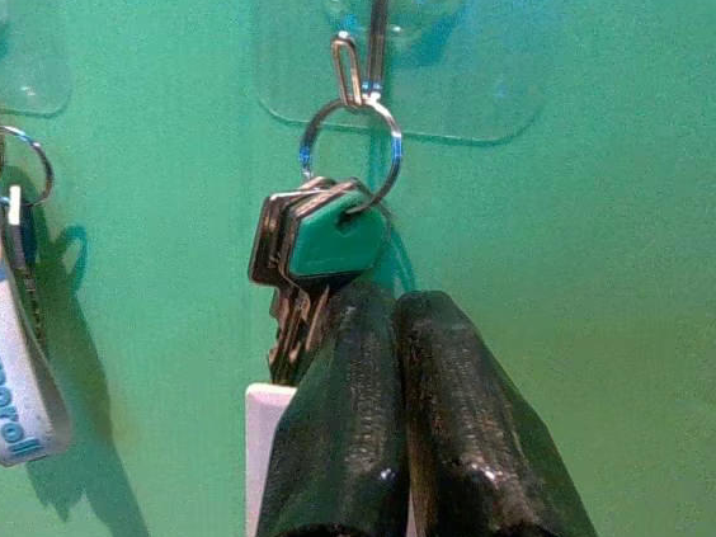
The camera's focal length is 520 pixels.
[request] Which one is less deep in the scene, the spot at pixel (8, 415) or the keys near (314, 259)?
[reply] the keys near (314, 259)
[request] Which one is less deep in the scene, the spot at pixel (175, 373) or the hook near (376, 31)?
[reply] the hook near (376, 31)
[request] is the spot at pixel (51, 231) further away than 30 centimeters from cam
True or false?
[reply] false
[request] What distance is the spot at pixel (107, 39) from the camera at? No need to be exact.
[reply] 12 centimeters
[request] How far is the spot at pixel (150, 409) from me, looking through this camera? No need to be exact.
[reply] 16 centimeters
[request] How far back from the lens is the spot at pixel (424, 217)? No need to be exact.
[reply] 11 centimeters
